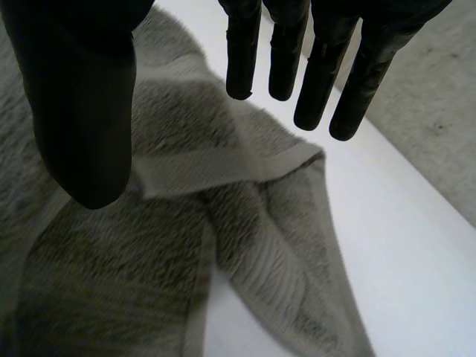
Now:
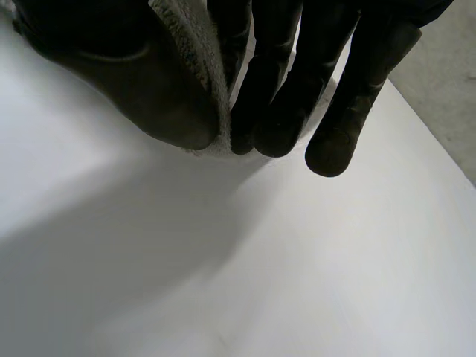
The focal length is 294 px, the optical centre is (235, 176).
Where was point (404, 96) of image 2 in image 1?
[469, 221]
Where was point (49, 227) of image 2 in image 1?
out of view
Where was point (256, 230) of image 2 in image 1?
out of view
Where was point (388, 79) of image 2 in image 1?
[446, 200]
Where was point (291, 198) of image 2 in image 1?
out of view
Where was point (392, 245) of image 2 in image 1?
out of view
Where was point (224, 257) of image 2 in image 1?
out of view
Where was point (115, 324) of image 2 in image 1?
out of view
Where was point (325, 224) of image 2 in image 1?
out of view
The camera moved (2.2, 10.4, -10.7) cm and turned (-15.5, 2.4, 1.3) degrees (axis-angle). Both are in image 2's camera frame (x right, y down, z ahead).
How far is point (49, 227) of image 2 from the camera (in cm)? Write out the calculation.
In image 1: out of view, so can't triangulate
Estimated depth ≈ 15.3 cm
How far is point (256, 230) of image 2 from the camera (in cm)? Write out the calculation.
In image 1: out of view, so can't triangulate
Estimated depth ≈ 22.3 cm
